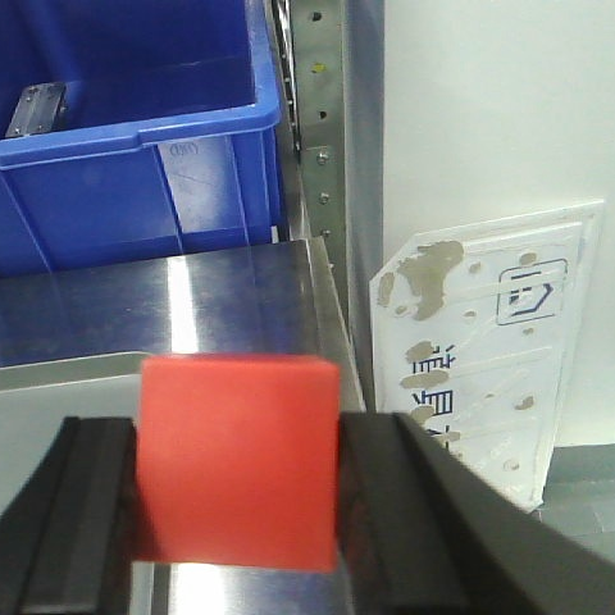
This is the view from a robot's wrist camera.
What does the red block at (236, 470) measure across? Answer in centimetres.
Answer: 3.3
